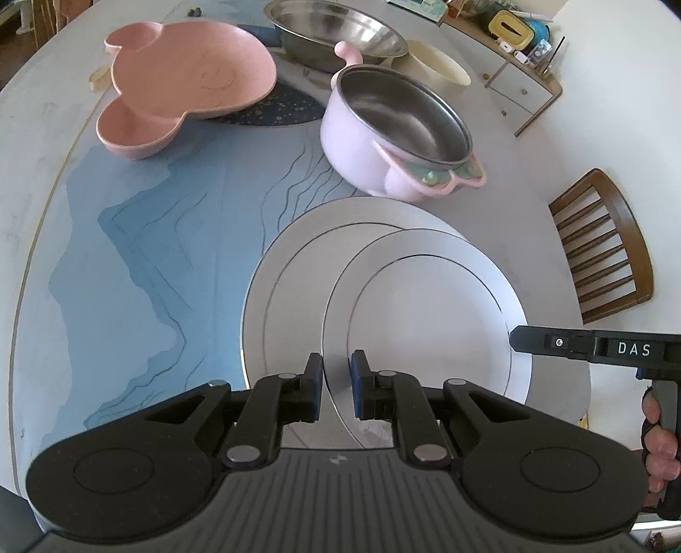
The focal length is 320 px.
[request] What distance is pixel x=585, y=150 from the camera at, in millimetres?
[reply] about 809 mm
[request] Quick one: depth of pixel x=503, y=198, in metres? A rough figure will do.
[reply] about 0.35 m
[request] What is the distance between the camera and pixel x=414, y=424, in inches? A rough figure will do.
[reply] about 3 in
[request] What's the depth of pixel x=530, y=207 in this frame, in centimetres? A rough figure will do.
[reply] about 38 cm
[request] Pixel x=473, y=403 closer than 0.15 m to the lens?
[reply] yes
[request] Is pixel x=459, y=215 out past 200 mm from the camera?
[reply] yes
